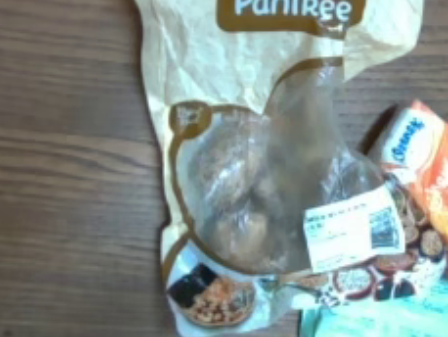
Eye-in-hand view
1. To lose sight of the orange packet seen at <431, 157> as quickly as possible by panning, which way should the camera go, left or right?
Left
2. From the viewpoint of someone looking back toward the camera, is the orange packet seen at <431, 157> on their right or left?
Left
